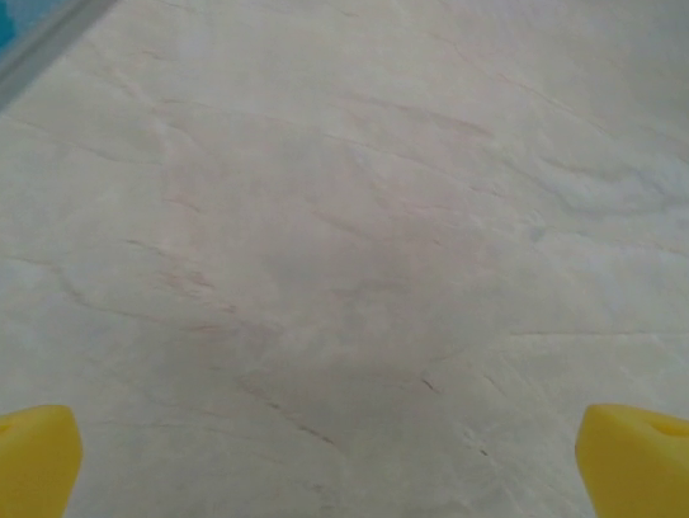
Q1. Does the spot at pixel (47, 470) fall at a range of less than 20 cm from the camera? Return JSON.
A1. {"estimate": true}

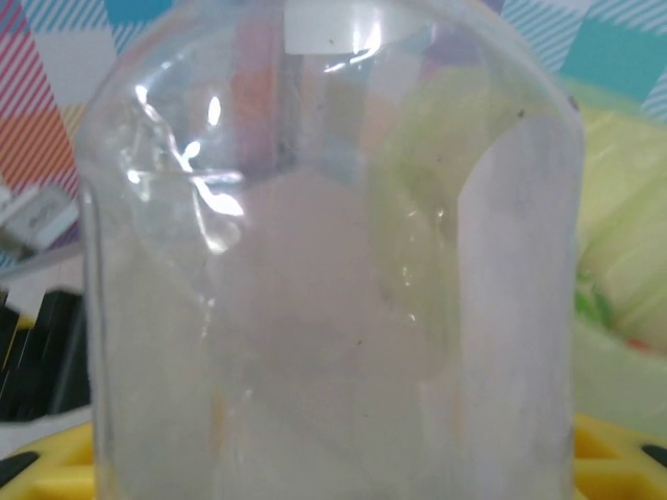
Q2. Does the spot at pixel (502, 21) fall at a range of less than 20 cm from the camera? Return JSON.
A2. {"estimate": false}

